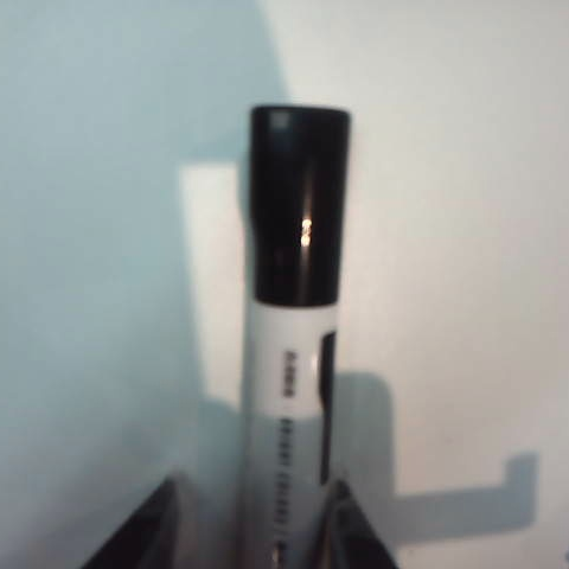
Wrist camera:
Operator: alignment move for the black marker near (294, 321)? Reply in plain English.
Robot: Move 0.8 cm to the right and 3.9 cm up.
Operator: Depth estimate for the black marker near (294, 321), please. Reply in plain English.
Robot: The black marker near (294, 321) sits about 7.5 cm away.
